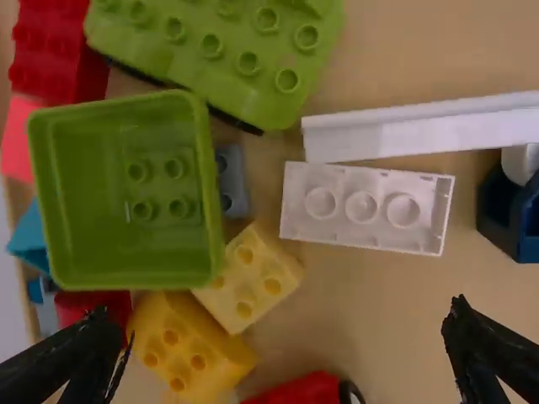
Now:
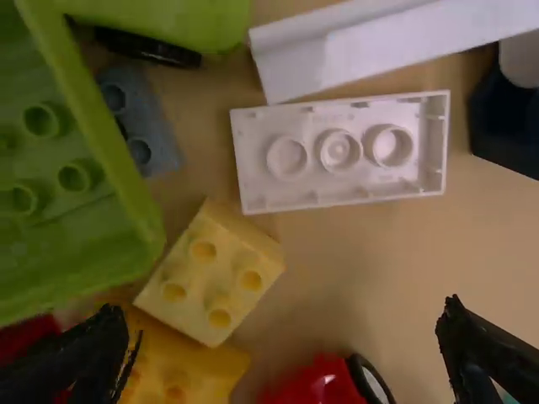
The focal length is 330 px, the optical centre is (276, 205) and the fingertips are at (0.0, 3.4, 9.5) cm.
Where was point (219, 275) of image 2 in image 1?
[251, 276]
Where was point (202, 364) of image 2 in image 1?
[221, 346]
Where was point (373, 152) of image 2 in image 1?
[387, 212]
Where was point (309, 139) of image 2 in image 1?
[339, 192]
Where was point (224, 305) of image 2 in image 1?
[249, 300]
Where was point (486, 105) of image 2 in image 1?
[488, 194]
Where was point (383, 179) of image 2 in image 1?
[393, 235]
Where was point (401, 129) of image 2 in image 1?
[412, 198]
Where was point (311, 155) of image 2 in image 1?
[338, 204]
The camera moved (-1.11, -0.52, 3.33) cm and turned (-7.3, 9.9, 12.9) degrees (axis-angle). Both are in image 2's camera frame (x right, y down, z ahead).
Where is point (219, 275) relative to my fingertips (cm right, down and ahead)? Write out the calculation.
Same point in image 1: (251, 276)
Lens distortion: small
Without the rotation = (251, 276) rotated by (7.3, -9.9, -12.9) degrees = (206, 245)
Disparity in y = 245 − 275 = -30 px
Pixels from centre = 245 − 205 = 40 px
Depth = (focal length × move down − pixels from centre × move ahead) ÷ disparity = (330 × (-0.52) − 40 × 3.33) ÷ (-30) = (-171.6 − 133.2) ÷ (-30) = -304.8 ÷ (-30) = 10.2 cm
Right of the camera = (x − centre x) × depth ÷ focal length = (219 − 276) × 10.2 ÷ 330 = -1.8 cm
Down from the camera = (y − centre y) × depth ÷ focal length = (275 − 205) × 10.2 ÷ 330 = 2.2 cm
Offset = (right, down, depth) − fingertips = (-1.8, 2.2, 10.2) − (0.0, 3.4, 9.5) = (-1.8, -1.2, 0.7) cm
If I closed now, would that point be between the fingertips? maybe
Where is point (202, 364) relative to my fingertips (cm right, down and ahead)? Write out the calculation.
Same point in image 1: (221, 346)
Lens distortion: small
Without the rotation = (221, 346) rotated by (7.3, -9.9, -12.9) degrees = (193, 318)
Disparity in y = 318 − 364 = -46 px
Pixels from centre = 318 − 205 = 113 px
Depth = (focal length × move down − pixels from centre × move ahead) ÷ disparity = (330 × (-0.52) − 113 × 3.33) ÷ (-46) = (-171.6 − 376.29) ÷ (-46) = -547.89 ÷ (-46) = 11.9 cm
Right of the camera = (x − centre x) × depth ÷ focal length = (202 − 276) × 11.9 ÷ 330 = -2.7 cm
Down from the camera = (y − centre y) × depth ÷ focal length = (364 − 205) × 11.9 ÷ 330 = 5.7 cm
Offset = (right, down, depth) − fingertips = (-2.7, 5.7, 11.9) − (0.0, 3.4, 9.5) = (-2.7, 2.3, 2.4) cm
If I closed now, would that point be between the fingertips? no
